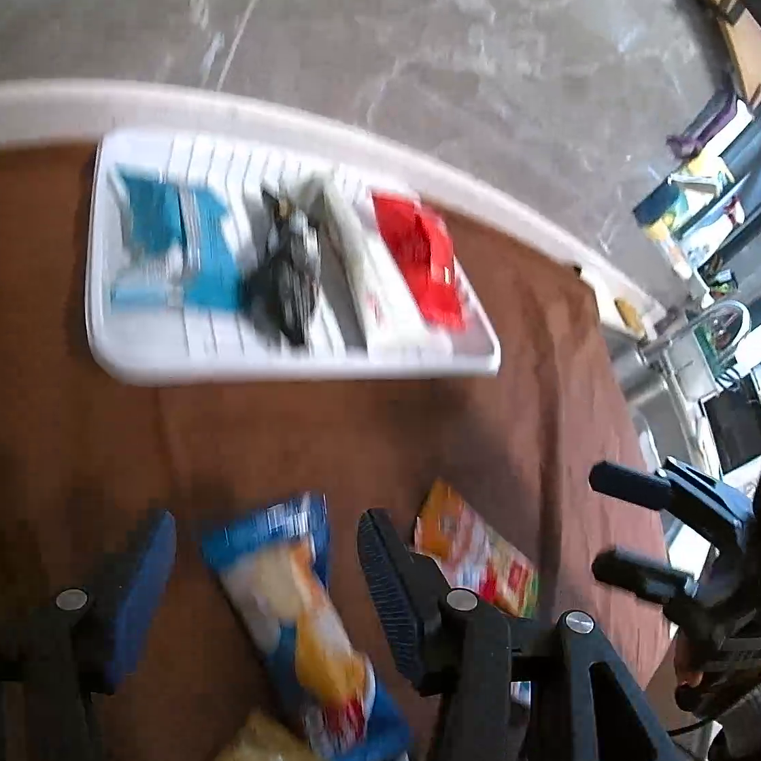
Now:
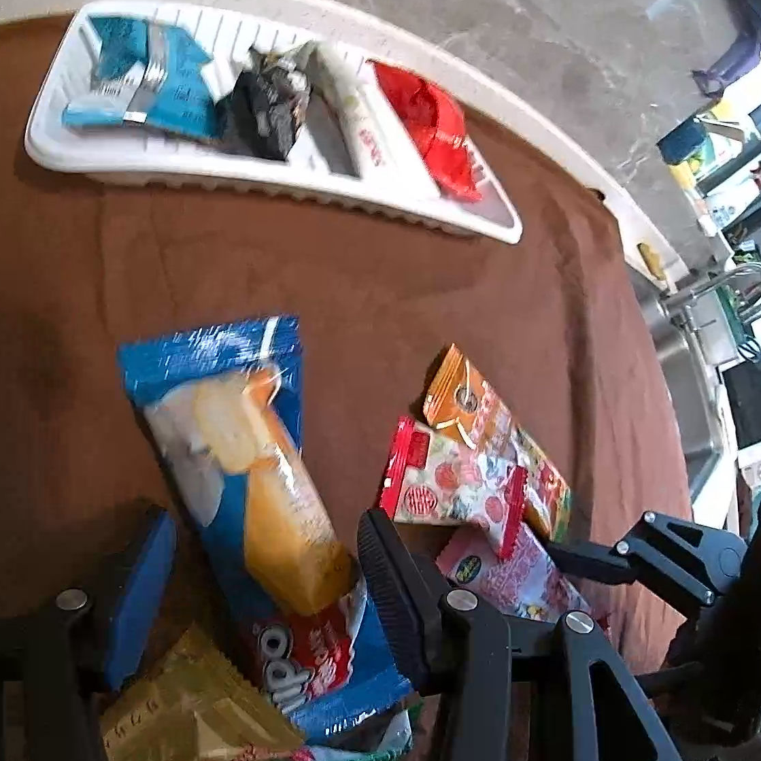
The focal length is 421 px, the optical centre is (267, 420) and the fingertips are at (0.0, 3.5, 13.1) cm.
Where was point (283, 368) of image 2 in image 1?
[316, 539]
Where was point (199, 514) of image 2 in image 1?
[264, 648]
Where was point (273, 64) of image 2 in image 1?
[287, 225]
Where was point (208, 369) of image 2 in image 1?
[263, 543]
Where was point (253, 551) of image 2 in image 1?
[303, 669]
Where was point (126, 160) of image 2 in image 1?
[176, 371]
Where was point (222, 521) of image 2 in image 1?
[280, 652]
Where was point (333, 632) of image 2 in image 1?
[353, 712]
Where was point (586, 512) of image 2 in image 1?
[552, 589]
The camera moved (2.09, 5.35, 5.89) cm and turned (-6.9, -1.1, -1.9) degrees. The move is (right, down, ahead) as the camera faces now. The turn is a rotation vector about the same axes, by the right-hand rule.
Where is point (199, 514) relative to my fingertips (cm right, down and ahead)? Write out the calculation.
Match in image 1: (264, 648)
Lens distortion: too large to triangulate
Depth by eye ≈ 12.7 cm
Right of the camera = (x - centre x) * depth / focal length = (199 - 267) * 12.7 / 421 = -2.1 cm
Down from the camera = (y - centre y) * depth / focal length = (514 - 420) * 12.7 / 421 = 2.8 cm
From the fingertips = (right, down, depth) - fingertips = (-2.1, 2.8, 12.7) - (0.0, 3.5, 13.1) = (-2.1, -0.7, -0.4) cm
Would closing now pinch that exact spot? maybe
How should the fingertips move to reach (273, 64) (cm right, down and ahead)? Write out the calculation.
Match in image 1: (287, 225)
Lens distortion: too large to triangulate
Depth by eye ≈ 17.8 cm
Right of the camera ≈ 0.3 cm
Down from the camera ≈ -20.5 cm
From the fingertips = (right, down, depth) - fingertips = (0.3, -20.5, 17.8) - (0.0, 3.5, 13.1) = (0.3, -24.0, 4.7) cm
Would closing now pinch that exact spot? no
